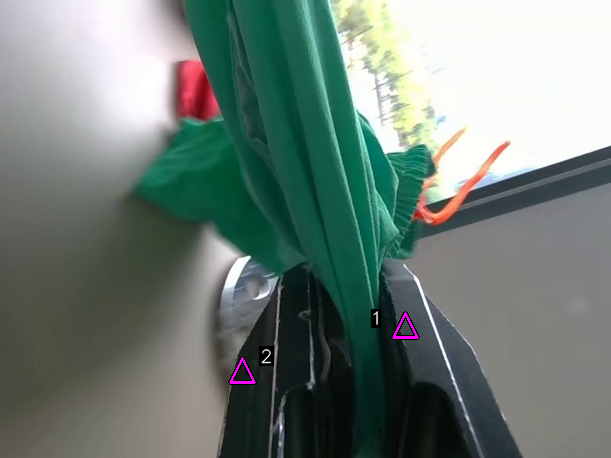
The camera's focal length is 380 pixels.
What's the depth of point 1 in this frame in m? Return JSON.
{"value_m": 0.064}
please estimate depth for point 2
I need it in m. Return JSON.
{"value_m": 0.062}
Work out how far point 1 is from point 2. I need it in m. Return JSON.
{"value_m": 0.028}
